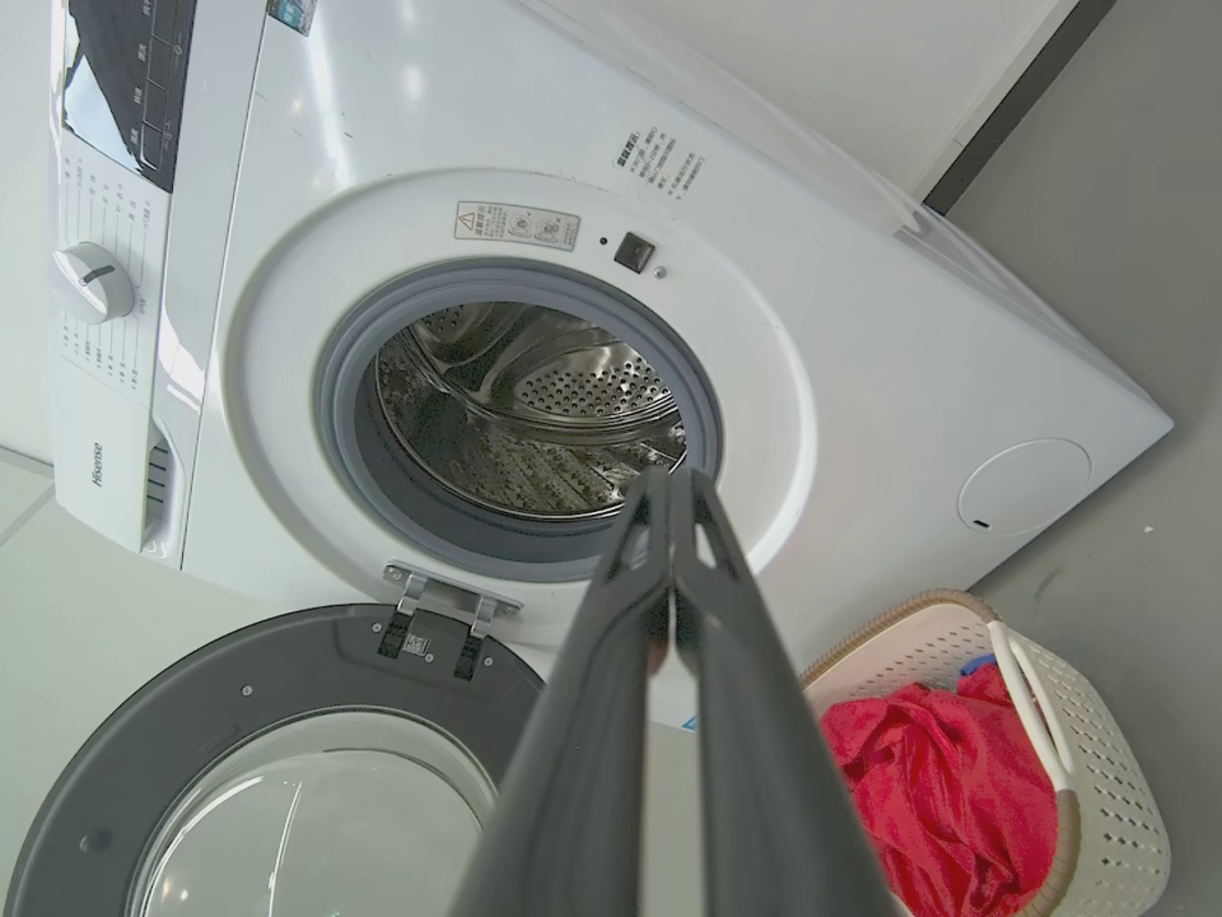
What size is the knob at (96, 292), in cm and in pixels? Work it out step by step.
Physical size ~ 5.4 cm
Opposite edges: (80, 243), (106, 320)
Size in the image = sqrt((106 - 80)**2 + (320 - 243)**2) = 81 px
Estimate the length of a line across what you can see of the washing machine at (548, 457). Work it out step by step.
Physical size ~ 94.2 cm
Opposite edges: (55, 457), (1136, 457)
Size in the image = 1136 - 55 = 1081 px
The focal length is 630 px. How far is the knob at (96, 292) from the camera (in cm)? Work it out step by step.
Depth = focal length * physical size / size in the image = 630 * 5.4 / 81 = 42.0 cm
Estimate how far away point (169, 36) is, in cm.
34.4
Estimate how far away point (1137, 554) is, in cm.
52.1
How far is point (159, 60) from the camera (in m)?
0.352
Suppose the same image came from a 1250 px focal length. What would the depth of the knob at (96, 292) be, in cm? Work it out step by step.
Depth = focal length * physical size / size in the image = 1250 * 5.4 / 81 = 83.3 cm
